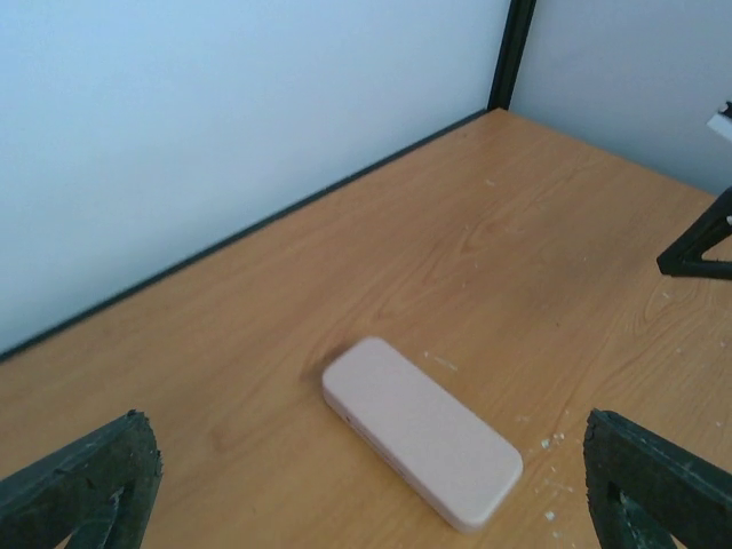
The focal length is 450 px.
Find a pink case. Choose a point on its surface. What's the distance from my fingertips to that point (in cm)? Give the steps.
Where the fingertips would meet: at (368, 439), depth ~ 9.5 cm
Pink case: at (459, 463), depth ~ 32.1 cm
Ahead = object depth - fingertip depth = 32.1 - 9.5 = 22.6 cm
Right of the fingertips ~ 6.9 cm
Down from the fingertips ~ 10.1 cm
Total distance = sqrt(ahead**2 + right**2 + down**2) = sqrt(22.6**2 + 6.9**2 + 10.1**2) = 25.7 cm
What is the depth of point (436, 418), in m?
0.346
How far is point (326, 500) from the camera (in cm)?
33.1
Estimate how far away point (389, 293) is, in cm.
47.8
